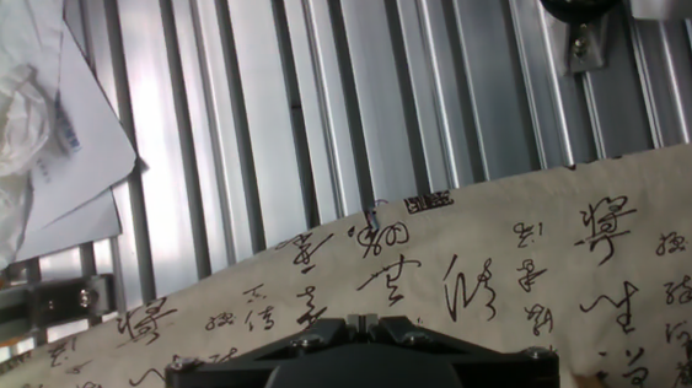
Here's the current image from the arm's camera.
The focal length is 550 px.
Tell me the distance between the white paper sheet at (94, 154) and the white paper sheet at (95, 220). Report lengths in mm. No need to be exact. About 46 millimeters apart.
